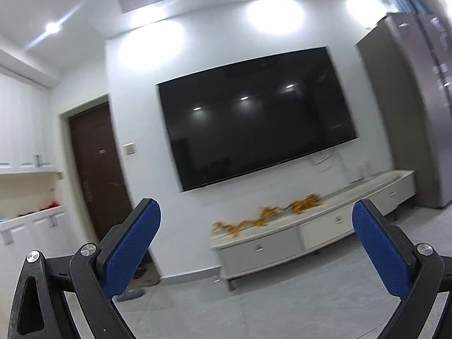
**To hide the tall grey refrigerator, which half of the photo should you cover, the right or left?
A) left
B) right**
B)

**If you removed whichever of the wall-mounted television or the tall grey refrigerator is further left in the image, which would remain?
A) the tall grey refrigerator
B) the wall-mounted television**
A)

